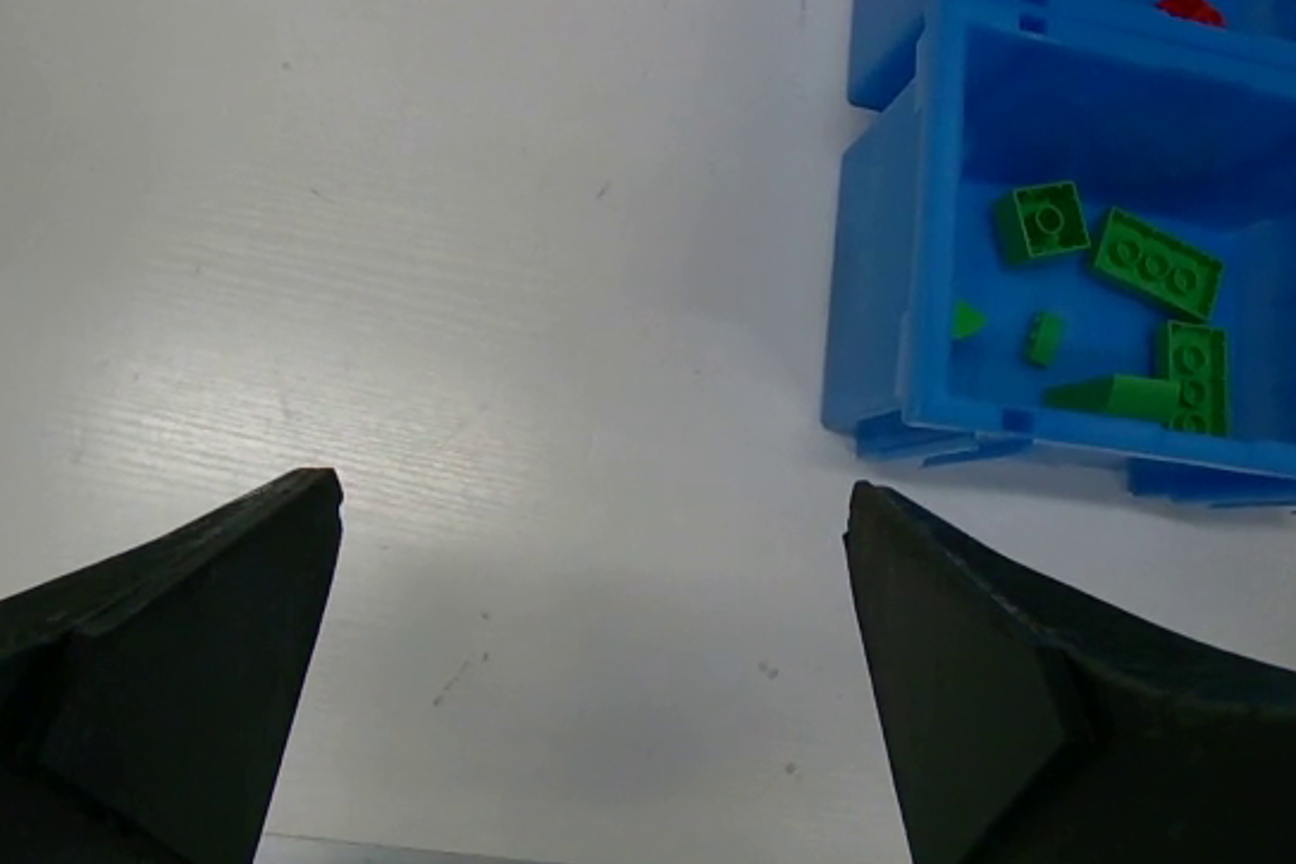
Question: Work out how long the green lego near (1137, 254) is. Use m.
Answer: about 0.063 m

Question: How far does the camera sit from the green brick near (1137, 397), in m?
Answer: about 0.380 m

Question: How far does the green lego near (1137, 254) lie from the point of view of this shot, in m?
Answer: about 0.431 m

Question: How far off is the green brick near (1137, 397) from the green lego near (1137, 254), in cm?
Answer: about 8.8 cm

